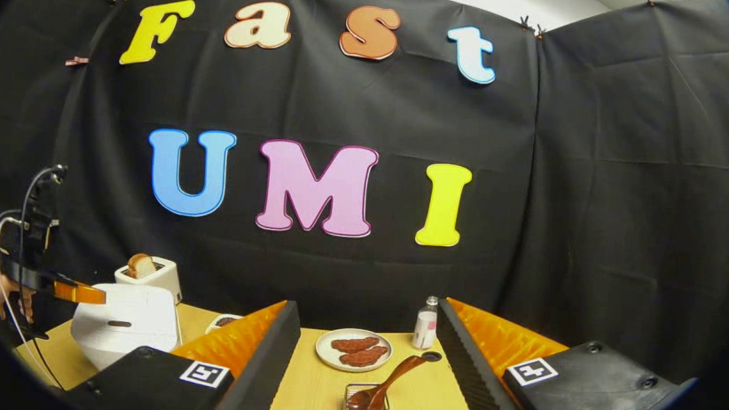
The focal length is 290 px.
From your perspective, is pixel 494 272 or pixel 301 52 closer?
pixel 301 52

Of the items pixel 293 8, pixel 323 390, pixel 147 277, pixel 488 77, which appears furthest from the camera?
pixel 488 77

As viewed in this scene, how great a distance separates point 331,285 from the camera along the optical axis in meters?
0.913

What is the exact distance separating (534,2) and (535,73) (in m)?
0.629

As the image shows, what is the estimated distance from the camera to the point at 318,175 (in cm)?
86.2

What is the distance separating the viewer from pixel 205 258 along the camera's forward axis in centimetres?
85.3

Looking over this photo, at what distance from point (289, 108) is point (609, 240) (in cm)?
115.0

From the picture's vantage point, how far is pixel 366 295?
930 millimetres

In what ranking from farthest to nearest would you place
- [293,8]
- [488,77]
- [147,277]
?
[488,77] → [293,8] → [147,277]

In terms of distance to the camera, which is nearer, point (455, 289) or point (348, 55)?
point (348, 55)

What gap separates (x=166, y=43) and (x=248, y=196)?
28.42 inches

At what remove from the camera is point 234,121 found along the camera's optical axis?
2.616 ft

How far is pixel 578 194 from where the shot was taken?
79.9cm

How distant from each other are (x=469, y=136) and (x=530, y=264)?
601 mm

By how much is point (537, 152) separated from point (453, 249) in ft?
1.865

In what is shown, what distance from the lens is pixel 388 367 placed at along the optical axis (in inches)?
24.35

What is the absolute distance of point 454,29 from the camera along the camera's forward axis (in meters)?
0.888

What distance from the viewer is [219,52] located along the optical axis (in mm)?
743

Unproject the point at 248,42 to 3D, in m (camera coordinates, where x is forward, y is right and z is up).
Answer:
(0.754, -0.398, 0.611)

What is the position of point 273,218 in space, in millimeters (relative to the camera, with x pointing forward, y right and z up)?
(865, -285, -53)

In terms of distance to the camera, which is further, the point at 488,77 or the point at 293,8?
the point at 488,77

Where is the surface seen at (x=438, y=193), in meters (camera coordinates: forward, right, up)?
(0.921, 0.245, 0.039)

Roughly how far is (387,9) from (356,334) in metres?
1.272
